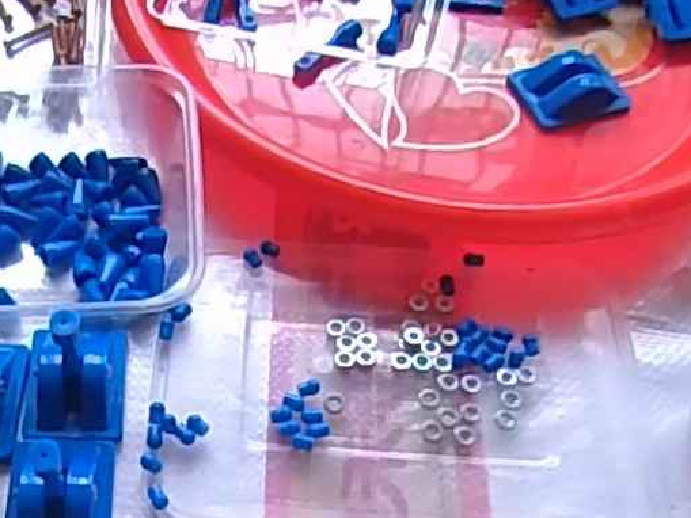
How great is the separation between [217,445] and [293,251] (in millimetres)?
90

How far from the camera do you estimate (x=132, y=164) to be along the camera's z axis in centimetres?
38.2

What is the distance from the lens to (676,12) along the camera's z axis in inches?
18.30

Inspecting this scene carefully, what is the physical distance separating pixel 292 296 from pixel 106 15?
0.494 ft

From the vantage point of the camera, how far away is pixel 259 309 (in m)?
0.355

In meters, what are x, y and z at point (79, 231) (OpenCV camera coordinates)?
(-0.103, -0.011, 0.355)

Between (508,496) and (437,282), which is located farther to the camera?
(437,282)

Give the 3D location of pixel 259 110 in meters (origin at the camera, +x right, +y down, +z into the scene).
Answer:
(-0.039, -0.067, 0.428)

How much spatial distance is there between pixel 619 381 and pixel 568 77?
14.3 centimetres

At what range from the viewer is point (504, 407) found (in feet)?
1.106

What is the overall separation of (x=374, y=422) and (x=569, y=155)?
16.6 cm

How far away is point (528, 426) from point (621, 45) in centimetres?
21.1

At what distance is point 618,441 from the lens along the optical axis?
13.36 inches

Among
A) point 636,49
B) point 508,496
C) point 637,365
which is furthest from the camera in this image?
point 636,49

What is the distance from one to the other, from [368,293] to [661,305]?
0.367 feet

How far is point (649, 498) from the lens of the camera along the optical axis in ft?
1.067

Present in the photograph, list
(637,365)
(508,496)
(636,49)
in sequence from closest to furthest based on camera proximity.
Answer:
(508,496) → (637,365) → (636,49)

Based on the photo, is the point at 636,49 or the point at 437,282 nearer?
the point at 437,282

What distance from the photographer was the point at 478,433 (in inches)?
13.06

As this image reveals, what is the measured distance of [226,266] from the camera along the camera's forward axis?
36.3cm

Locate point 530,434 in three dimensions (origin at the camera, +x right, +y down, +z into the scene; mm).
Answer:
(62, 61, 336)

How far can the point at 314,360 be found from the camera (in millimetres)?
342

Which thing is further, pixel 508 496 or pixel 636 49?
pixel 636 49
